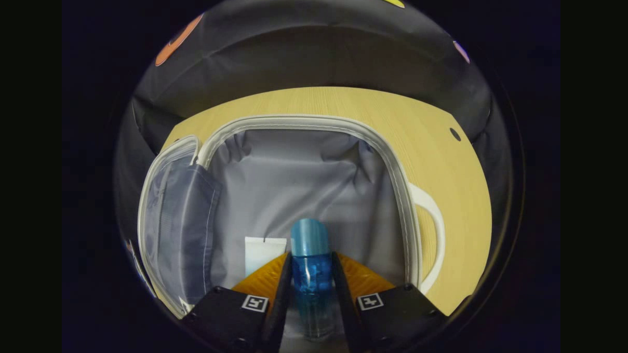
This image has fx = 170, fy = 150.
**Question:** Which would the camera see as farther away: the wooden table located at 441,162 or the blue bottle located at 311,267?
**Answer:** wooden table

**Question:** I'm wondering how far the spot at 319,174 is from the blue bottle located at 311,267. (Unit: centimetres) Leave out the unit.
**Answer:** 13.0

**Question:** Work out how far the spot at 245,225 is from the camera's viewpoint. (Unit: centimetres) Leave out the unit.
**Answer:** 18.4

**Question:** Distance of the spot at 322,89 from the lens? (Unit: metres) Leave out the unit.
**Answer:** 0.351

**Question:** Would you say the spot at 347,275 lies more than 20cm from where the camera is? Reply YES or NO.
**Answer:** NO

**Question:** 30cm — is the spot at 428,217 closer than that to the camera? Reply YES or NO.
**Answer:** YES

